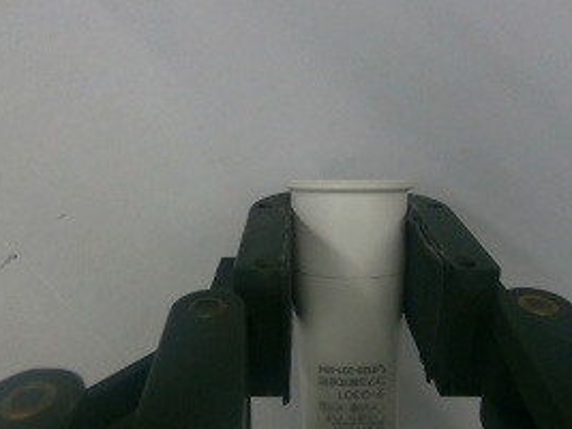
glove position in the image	Not in the image.
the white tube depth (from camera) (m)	0.088
